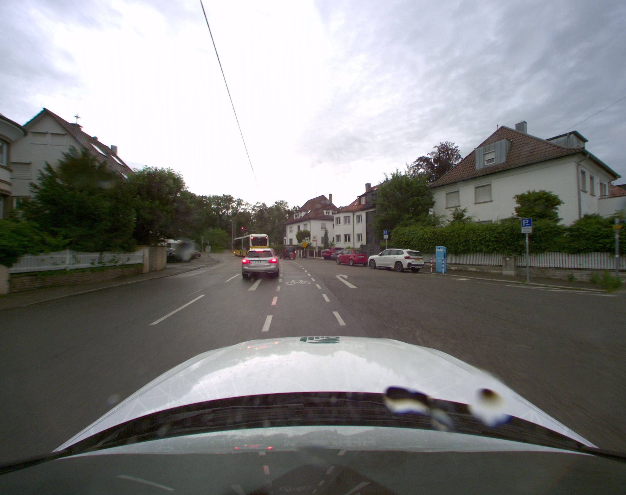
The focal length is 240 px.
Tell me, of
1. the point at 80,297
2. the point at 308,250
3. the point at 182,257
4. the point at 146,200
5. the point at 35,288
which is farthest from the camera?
the point at 308,250

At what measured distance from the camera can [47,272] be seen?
10.1 meters

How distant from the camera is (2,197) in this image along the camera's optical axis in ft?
46.9

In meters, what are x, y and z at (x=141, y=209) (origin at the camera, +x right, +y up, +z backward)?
(-10.86, 2.37, -15.52)

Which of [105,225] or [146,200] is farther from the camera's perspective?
[146,200]

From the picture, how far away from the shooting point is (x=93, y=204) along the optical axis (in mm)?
11418

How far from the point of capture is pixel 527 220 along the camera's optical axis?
12088 millimetres

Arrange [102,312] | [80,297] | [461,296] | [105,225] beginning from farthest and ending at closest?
[105,225] > [80,297] > [461,296] > [102,312]

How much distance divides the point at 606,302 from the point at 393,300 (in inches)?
242

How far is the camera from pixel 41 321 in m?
5.27

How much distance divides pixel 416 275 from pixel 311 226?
3745 centimetres

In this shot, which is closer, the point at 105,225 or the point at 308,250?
the point at 105,225

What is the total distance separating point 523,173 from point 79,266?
2807 cm

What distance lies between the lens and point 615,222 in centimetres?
1119

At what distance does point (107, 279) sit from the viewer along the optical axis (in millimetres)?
12483

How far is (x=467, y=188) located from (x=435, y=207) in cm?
329

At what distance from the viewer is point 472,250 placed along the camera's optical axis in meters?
16.4

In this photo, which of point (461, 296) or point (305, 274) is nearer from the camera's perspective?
point (461, 296)

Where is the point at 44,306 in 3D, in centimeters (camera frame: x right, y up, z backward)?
(-760, -163, -700)

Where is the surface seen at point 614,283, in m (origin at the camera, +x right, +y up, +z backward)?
(12.40, -1.46, -9.75)

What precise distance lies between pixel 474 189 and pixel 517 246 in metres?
8.43

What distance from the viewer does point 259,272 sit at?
11.2 meters

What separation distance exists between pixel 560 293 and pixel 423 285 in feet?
14.0
